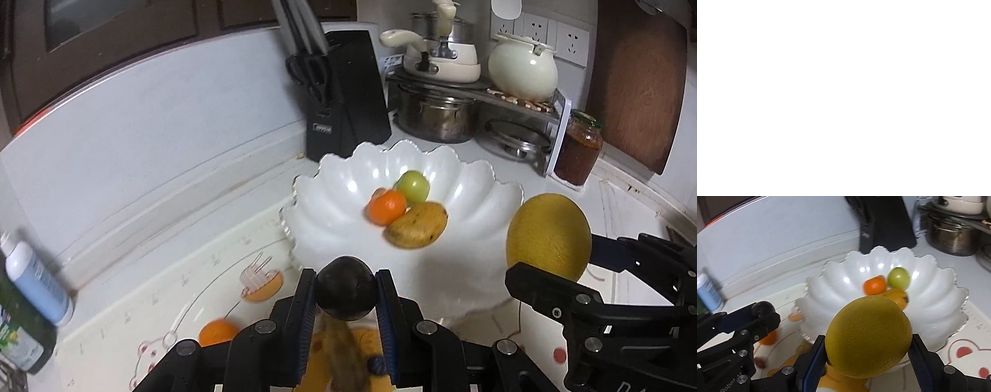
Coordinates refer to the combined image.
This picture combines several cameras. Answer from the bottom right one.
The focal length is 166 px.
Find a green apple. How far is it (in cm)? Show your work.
Pixel: (899, 278)
Opposite edges: (888, 275), (910, 281)
Size in the image = sqrt((910 - 888)**2 + (281 - 275)**2) = 23 px
Physical size ~ 4.7 cm
Distance = focal length * physical size / size in the image = 166 * 4.7 / 23 = 33.9 cm
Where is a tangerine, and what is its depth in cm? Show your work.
Pixel: (875, 285)
Opposite edges: (863, 290), (886, 282)
Size in the image = sqrt((886 - 863)**2 + (290 - 282)**2) = 24 px
Physical size ~ 4.7 cm
Distance = focal length * physical size / size in the image = 166 * 4.7 / 24 = 32.5 cm
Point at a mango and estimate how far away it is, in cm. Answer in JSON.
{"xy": [899, 297], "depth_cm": 28.2}
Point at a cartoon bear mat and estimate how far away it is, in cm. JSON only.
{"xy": [986, 351], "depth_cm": 21.9}
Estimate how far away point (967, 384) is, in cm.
6.1
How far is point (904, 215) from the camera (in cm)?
42.0
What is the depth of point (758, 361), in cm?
24.5
